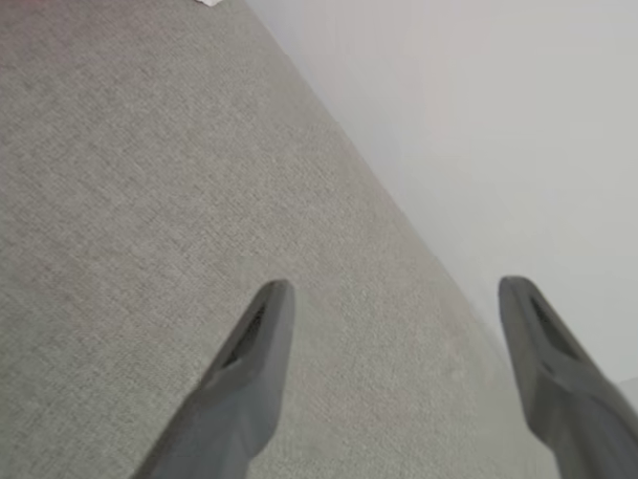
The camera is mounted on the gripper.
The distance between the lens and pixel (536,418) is 0.078 m.
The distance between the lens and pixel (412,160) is 0.623 m.
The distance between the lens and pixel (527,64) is 0.521 m.
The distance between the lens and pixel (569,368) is 0.072 m.
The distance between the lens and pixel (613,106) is 0.528 m.
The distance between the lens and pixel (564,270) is 0.685 m.
